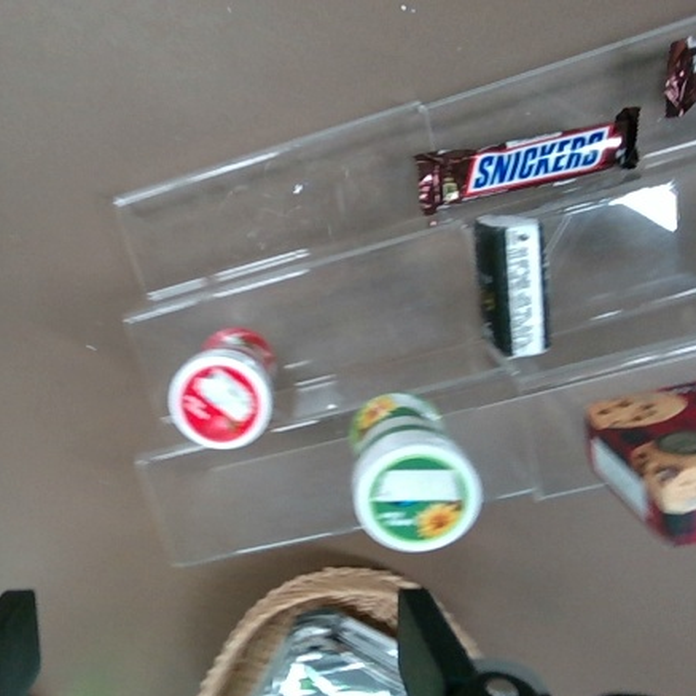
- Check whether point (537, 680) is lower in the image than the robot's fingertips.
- Yes
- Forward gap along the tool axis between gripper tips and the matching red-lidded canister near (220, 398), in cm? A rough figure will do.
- About 19 cm
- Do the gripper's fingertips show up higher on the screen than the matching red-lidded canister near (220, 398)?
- No
